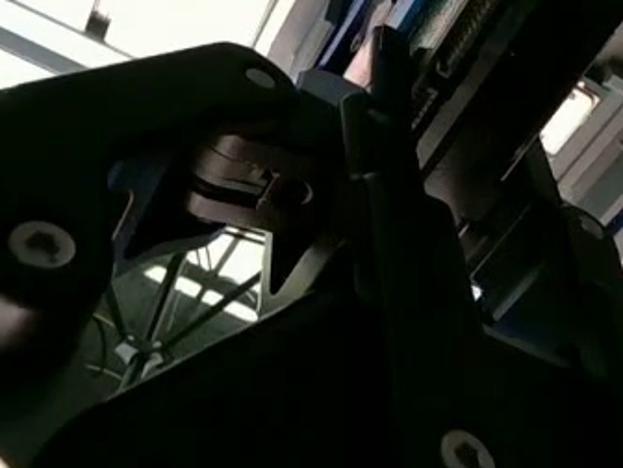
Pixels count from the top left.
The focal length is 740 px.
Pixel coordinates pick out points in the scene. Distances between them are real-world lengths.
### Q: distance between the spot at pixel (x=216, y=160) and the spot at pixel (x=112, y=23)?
21.6 cm

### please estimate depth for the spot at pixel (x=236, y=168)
10.8 cm

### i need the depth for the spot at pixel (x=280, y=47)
29.0 cm

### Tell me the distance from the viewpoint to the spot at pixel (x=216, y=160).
10.7 cm

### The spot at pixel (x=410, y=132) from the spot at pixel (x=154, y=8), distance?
20.6 cm

